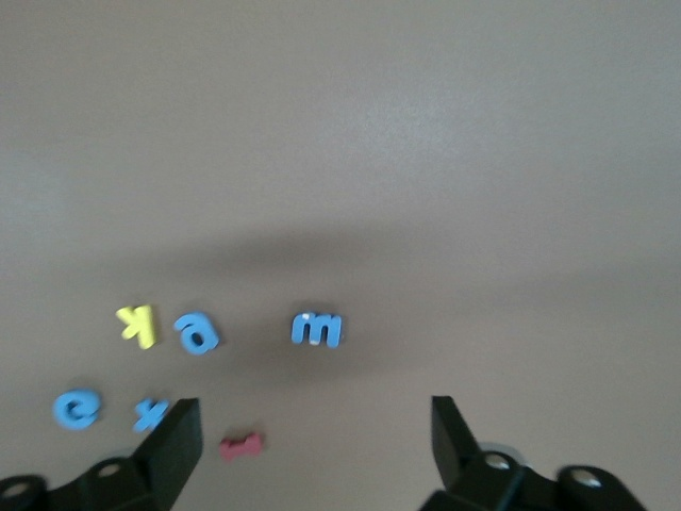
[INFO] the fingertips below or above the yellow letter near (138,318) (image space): below
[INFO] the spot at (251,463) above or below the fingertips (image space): below
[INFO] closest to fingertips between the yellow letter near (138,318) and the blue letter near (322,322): blue letter
